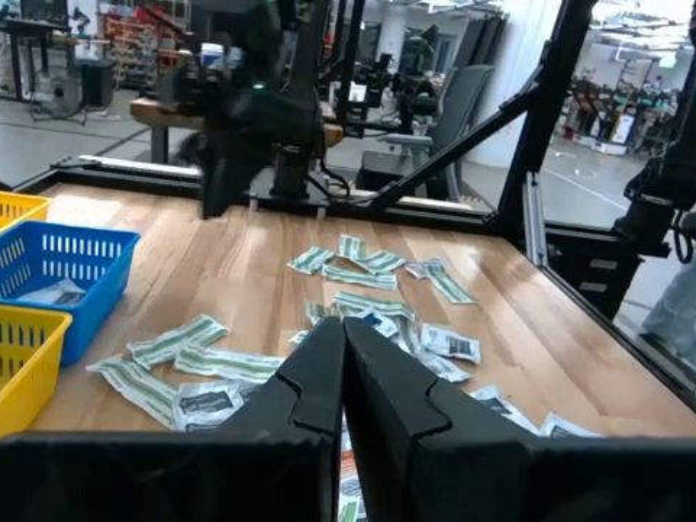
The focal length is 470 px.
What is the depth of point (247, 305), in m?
0.47
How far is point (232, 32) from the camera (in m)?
0.43
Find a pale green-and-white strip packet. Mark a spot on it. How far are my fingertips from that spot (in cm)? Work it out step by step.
Where the fingertips would meet: pixel (342, 347), depth ~ 11.0 cm
Pale green-and-white strip packet: pixel (152, 353), depth ~ 37.8 cm
Ahead = object depth - fingertip depth = 37.8 - 11.0 = 26.8 cm
Right of the fingertips ~ -12.8 cm
Down from the fingertips ~ 5.1 cm
Distance = sqrt(ahead**2 + right**2 + down**2) = sqrt(26.8**2 + (-12.8)**2 + 5.1**2) = 30.1 cm
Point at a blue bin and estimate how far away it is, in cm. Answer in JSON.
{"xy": [42, 253], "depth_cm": 45.2}
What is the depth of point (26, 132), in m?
3.95
